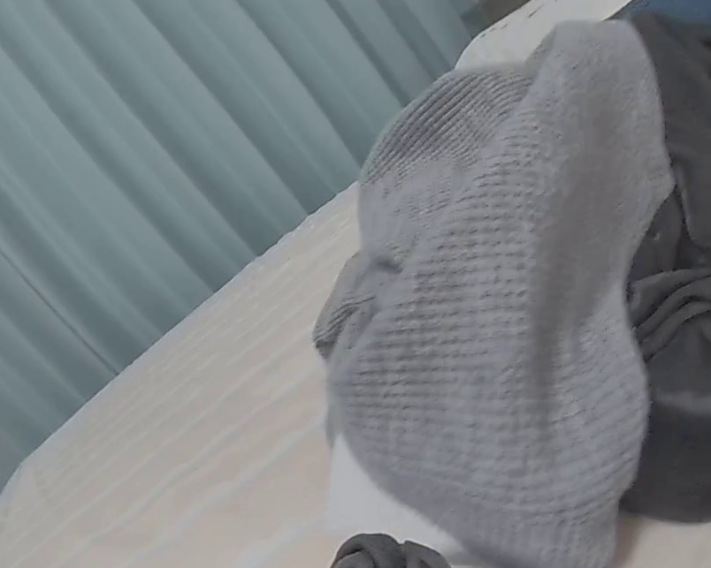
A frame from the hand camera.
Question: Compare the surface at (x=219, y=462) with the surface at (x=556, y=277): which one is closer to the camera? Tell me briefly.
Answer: The surface at (x=556, y=277), I think.

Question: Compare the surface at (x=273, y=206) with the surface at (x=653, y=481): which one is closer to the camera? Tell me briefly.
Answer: The surface at (x=653, y=481), I think.

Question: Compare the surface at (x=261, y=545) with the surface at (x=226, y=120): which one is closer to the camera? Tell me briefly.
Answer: The surface at (x=261, y=545), I think.

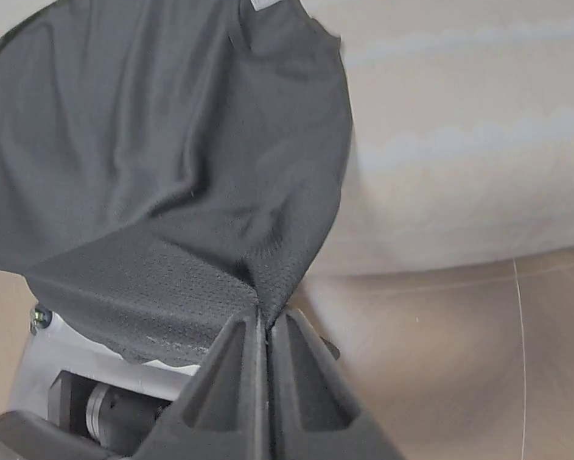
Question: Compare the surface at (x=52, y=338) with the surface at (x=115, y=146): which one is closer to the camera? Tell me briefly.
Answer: The surface at (x=115, y=146), I think.

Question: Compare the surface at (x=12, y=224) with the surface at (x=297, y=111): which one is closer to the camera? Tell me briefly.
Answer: The surface at (x=297, y=111), I think.

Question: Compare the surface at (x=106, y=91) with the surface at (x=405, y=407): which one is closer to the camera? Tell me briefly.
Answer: The surface at (x=106, y=91), I think.

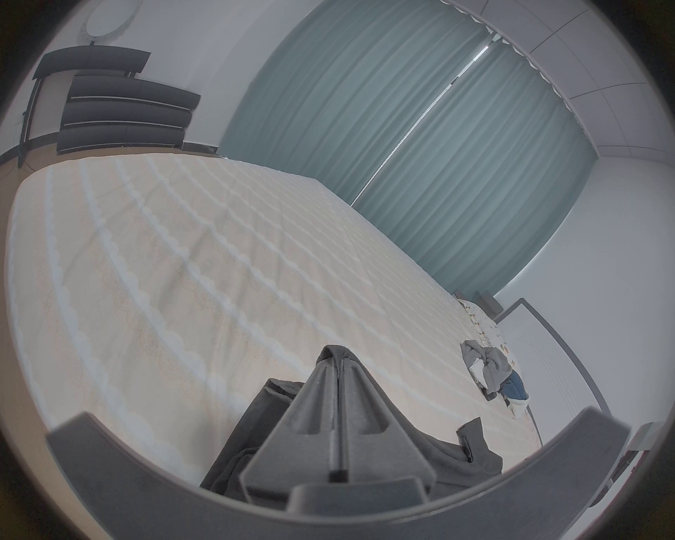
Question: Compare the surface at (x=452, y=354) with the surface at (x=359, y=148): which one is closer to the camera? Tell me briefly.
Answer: The surface at (x=452, y=354), I think.

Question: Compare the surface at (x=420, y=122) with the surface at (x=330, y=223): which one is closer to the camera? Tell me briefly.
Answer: The surface at (x=330, y=223), I think.

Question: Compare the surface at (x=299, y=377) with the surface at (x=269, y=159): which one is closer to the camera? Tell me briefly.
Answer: The surface at (x=299, y=377), I think.

